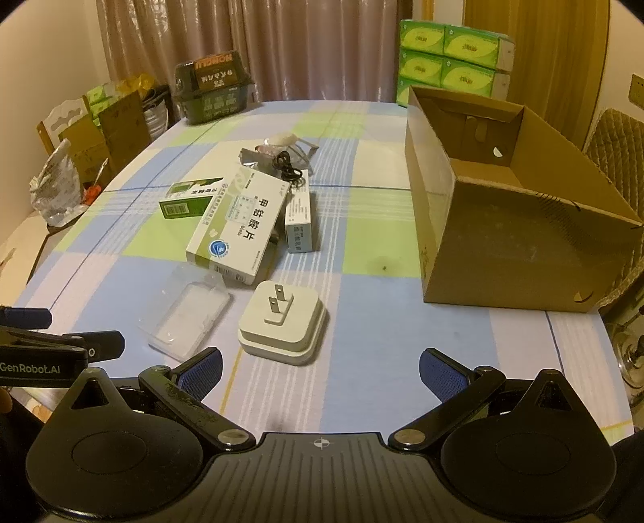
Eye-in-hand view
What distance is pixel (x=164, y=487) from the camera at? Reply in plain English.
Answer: Pixel (x=164, y=487) appears at a camera distance of 1.6 inches.
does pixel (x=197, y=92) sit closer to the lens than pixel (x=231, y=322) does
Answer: No.
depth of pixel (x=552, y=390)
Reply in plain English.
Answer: Pixel (x=552, y=390) has a depth from the camera of 2.7 inches.
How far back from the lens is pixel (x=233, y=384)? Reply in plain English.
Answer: Pixel (x=233, y=384) sits 8.9 inches from the camera.
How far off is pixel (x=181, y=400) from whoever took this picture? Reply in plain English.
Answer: The camera is separated from pixel (x=181, y=400) by 2.9 inches.
